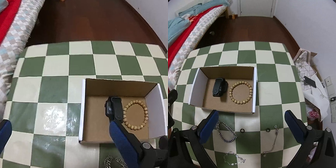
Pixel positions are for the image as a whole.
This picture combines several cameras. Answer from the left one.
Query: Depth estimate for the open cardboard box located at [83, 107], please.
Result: Estimated at 21.0 centimetres.
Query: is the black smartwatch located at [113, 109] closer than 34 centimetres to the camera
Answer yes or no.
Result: yes
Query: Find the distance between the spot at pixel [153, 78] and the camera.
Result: Roughly 34.0 centimetres from the viewpoint.
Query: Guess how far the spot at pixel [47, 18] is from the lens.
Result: Roughly 133.0 centimetres from the viewpoint.
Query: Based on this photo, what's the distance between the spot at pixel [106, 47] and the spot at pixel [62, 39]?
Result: It comes to 81.3 centimetres.
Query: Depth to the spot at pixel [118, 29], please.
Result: It's about 122.3 centimetres away.
